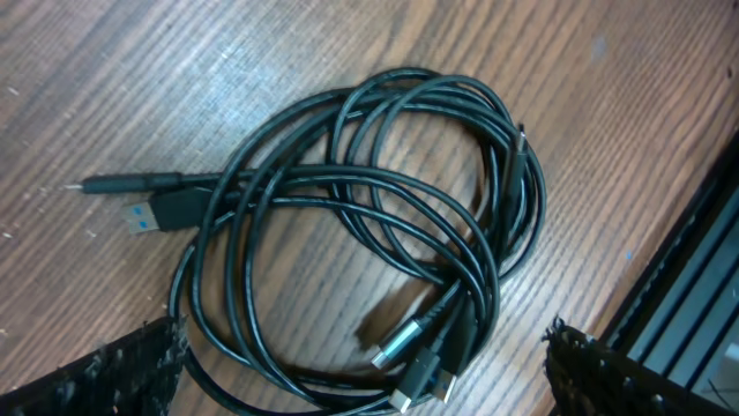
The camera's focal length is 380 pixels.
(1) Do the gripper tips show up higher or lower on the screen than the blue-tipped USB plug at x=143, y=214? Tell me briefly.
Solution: In the photo, the gripper tips appear lower than the blue-tipped USB plug at x=143, y=214.
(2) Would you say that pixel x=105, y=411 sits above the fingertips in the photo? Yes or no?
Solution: No.
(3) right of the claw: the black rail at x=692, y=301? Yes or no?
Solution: yes
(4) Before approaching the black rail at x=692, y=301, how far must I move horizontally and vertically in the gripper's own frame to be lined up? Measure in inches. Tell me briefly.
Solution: Shift 7.2 inches right and 2.6 inches down.
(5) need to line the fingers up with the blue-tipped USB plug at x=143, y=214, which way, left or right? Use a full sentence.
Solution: With respect to the fingers, the blue-tipped USB plug at x=143, y=214 is located on the left.
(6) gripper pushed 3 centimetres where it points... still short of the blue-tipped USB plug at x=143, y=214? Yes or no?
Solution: yes
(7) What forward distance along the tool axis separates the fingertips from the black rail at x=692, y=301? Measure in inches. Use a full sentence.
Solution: The black rail at x=692, y=301 lies ahead of the gripper tips, along the gripper axis, by 3.7 inches.
